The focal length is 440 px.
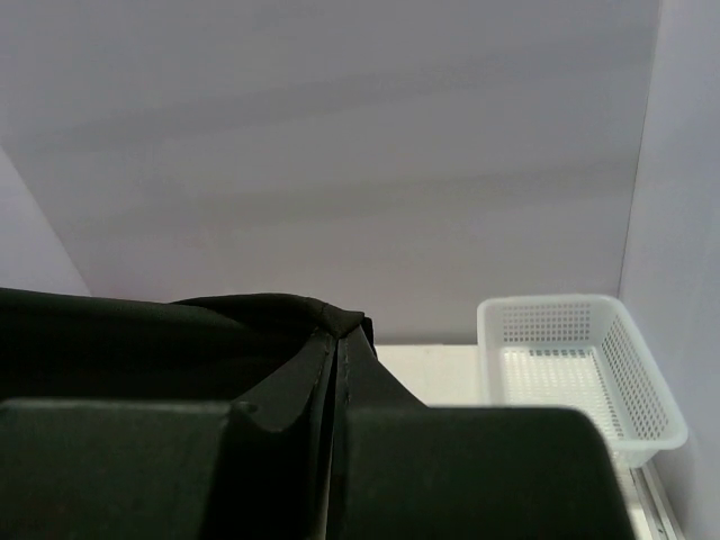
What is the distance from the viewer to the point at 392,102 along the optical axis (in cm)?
72.9

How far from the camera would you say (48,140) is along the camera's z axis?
0.885 metres

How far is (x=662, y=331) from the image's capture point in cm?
66.0

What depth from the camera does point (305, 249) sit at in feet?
3.016

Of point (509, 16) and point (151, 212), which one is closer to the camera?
point (509, 16)

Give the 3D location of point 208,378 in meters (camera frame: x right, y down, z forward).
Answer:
(-0.063, 0.042, 0.181)

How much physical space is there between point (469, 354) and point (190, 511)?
0.932 meters

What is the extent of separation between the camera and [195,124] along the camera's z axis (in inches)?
32.02

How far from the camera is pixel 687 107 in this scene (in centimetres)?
55.0

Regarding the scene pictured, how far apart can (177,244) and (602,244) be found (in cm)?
86.7

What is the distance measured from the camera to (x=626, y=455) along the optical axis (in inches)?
23.93

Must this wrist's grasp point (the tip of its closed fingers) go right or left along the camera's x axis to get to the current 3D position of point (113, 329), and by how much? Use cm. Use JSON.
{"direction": "left", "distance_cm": 9.4}

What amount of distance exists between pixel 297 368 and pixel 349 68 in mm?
712

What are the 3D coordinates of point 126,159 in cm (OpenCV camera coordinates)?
(-47.0, -23.7, 87.8)

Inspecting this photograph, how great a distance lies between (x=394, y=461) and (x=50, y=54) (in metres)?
1.033

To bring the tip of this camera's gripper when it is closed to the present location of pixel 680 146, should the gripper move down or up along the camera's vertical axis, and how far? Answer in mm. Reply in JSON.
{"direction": "up", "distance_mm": 188}

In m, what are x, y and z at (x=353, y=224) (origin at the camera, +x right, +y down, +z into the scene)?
(-0.013, -0.103, 0.868)

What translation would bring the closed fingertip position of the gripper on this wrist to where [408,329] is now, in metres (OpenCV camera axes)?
(0.114, 0.100, 0.834)

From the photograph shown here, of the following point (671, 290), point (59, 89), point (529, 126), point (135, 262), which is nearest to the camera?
point (671, 290)

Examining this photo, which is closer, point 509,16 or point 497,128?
point 509,16

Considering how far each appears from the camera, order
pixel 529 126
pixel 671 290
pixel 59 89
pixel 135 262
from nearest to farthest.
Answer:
1. pixel 671 290
2. pixel 529 126
3. pixel 59 89
4. pixel 135 262

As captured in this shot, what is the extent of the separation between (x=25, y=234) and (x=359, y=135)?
0.762m

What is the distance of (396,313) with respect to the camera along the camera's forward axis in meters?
0.965

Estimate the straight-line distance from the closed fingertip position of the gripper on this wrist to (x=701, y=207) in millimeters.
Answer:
576

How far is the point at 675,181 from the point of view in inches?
23.22

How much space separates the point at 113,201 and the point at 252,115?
39.4 cm

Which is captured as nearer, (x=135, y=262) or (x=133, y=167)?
(x=133, y=167)
